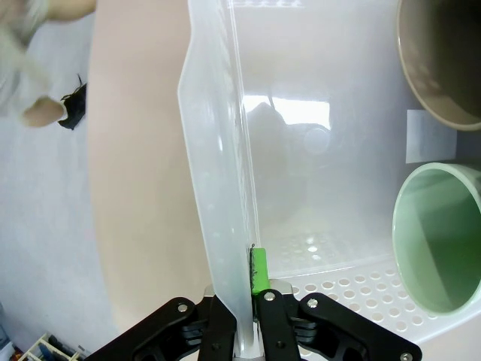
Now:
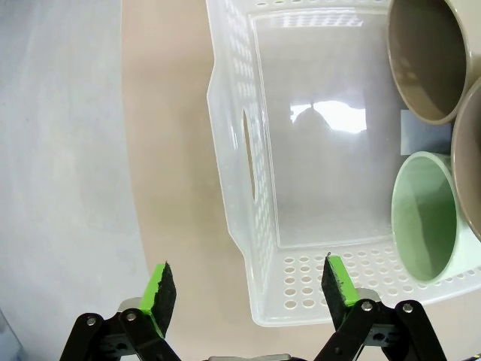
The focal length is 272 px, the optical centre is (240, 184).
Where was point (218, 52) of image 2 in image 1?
moved
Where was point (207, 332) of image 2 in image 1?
[136, 291]
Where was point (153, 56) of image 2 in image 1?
[119, 25]
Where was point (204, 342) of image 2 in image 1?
[135, 302]
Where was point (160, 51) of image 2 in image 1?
[124, 21]
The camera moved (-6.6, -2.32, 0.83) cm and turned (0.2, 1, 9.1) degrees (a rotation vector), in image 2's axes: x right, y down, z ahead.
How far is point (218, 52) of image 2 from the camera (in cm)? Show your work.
Same point in image 1: it moved, so can't triangulate
Depth ≈ 11.3 cm
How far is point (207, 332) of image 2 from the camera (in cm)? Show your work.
Same point in image 1: (136, 291)
Lens distortion: too large to triangulate
Depth ≈ 27.1 cm
